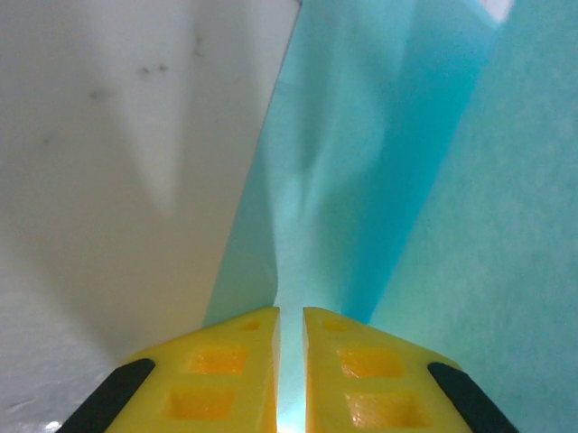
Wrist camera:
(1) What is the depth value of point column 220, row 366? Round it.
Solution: 7 centimeters
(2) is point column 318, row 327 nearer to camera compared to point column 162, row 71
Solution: No
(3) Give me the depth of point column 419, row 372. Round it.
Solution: 6 centimeters
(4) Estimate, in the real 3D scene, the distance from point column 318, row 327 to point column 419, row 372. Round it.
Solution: 2 centimeters
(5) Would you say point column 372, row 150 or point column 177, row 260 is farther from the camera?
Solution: Point column 372, row 150
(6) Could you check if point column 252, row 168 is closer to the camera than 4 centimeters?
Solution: No
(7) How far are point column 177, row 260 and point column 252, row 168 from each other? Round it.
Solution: 2 centimeters
